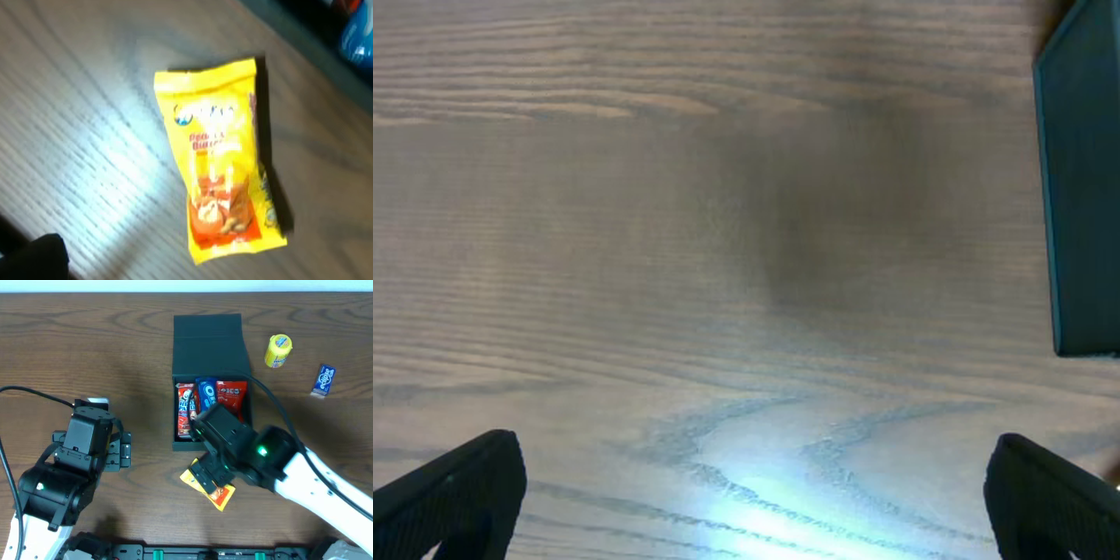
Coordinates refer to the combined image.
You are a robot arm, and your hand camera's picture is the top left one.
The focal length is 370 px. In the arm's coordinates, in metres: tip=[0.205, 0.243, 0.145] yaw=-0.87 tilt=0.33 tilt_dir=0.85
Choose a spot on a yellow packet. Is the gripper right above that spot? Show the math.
Yellow packet: at (222, 161)
Spot straight below the gripper: (255, 159)
Offset right in the image ~ -0.020 m
Offset up in the image ~ -0.001 m
Image right, in the arm's axes = (cos(yaw), sin(yaw)) = (cos(-0.87), sin(-0.87)) = (0.645, -0.764)
Image up, in the arm's axes = (-sin(yaw), cos(yaw)) = (0.764, 0.645)
Move = offset right * image right + offset up * image up = -0.020 * (0.645, -0.764) + (-0.001) * (0.764, 0.645) = (-0.014, 0.015) m
Target = tip + move = (0.205, 0.243) + (-0.014, 0.015) = (0.191, 0.258) m
Distance to move = sqrt((-0.014)**2 + 0.015**2) = 0.021 m
Lined up (within 0.02 m)? 0.021 >= 0.02, so no
